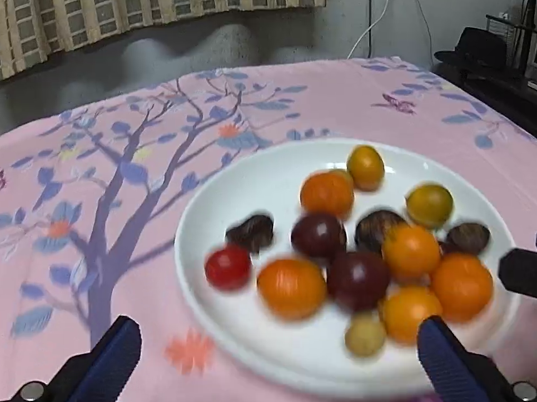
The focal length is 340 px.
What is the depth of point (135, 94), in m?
0.536
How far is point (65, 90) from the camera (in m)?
0.832
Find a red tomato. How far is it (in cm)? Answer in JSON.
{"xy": [227, 268], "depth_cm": 22.2}
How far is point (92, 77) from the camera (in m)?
0.845
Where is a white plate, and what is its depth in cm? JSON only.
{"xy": [227, 171], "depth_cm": 29.9}
